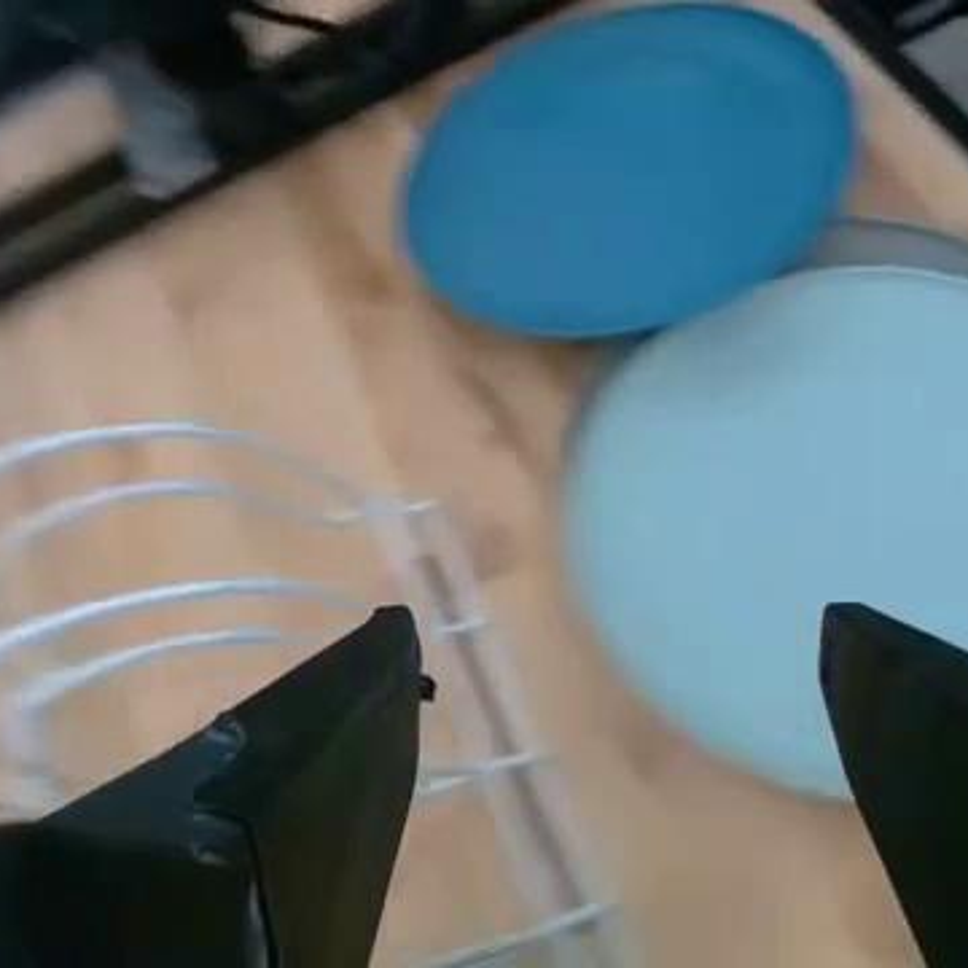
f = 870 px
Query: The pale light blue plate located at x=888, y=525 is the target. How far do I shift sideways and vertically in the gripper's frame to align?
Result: Right: 6.1 inches and down: 4.0 inches.
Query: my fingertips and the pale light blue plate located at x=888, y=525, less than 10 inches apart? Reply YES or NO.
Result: NO.
